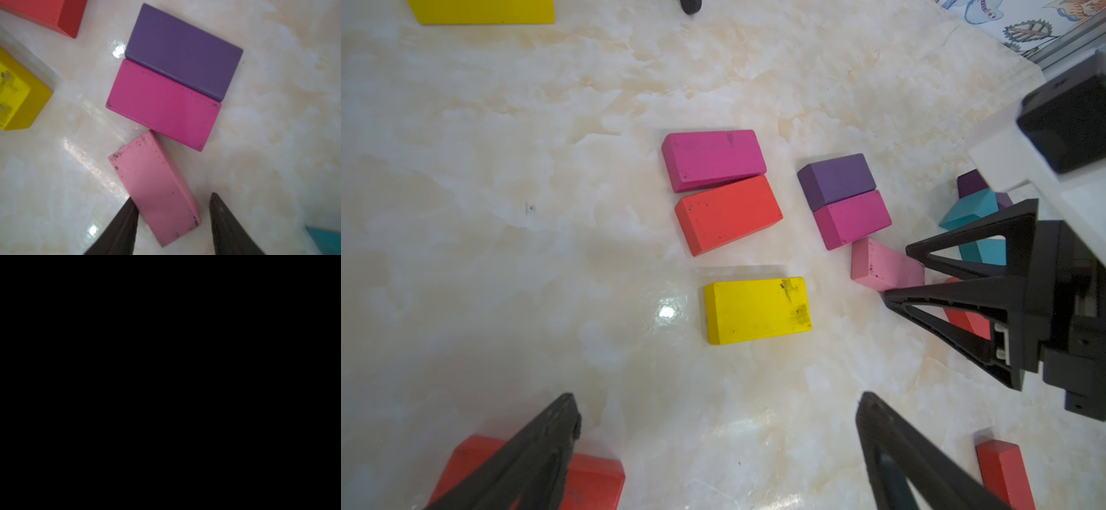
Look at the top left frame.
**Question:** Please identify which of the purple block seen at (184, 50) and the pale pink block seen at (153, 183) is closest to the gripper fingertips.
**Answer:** The pale pink block

